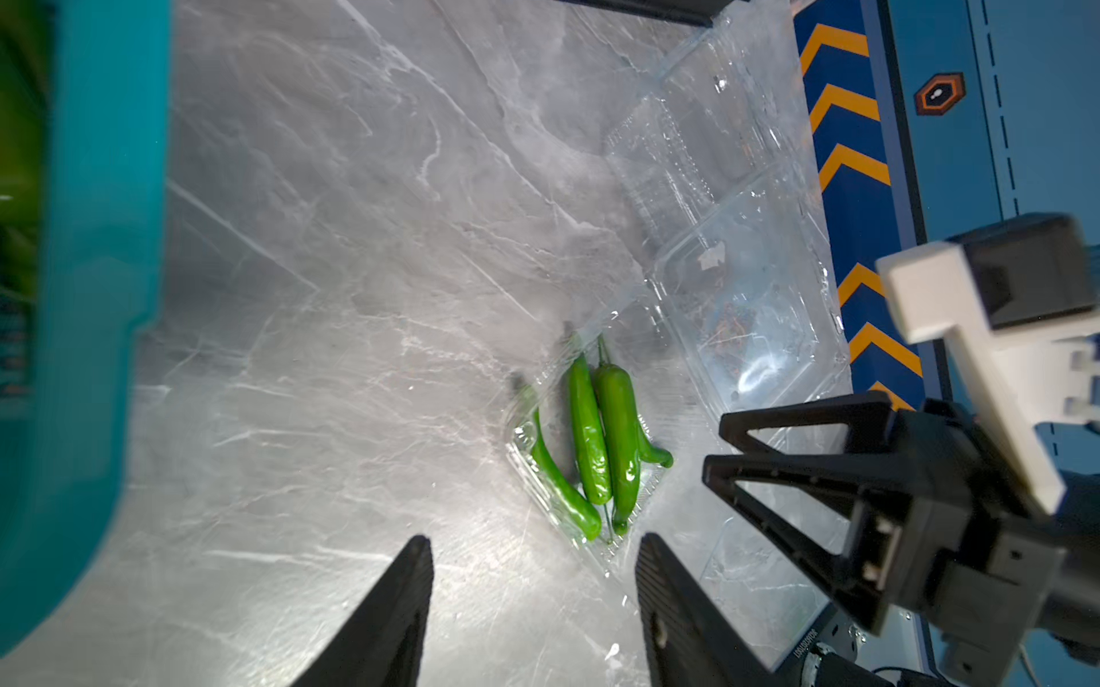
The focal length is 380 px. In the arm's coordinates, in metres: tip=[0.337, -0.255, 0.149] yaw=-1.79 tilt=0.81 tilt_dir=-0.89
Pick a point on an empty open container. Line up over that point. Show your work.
Empty open container: pixel (743, 267)
Going straight down, the gripper lands at: (405, 469)
Gap right in the picture ≈ 0.333 m
Gap up in the picture ≈ 0.157 m
Picture right, in the arm's axes = (cos(yaw), sin(yaw)) = (cos(-1.79), sin(-1.79)) = (-0.217, -0.976)
Picture up, in the arm's axes = (-sin(yaw), cos(yaw)) = (0.976, -0.217)
Move = gap right × picture right + gap up × picture up = 0.333 × (-0.217, -0.976) + 0.157 × (0.976, -0.217) = (0.081, -0.359) m
New position = tip + move = (0.337, -0.255) + (0.081, -0.359) = (0.418, -0.614) m
Distance to move = √(0.081² + (-0.359)²) = 0.368 m
Lined up already (within 0.02 m)? 0.368 ≥ 0.02, so no
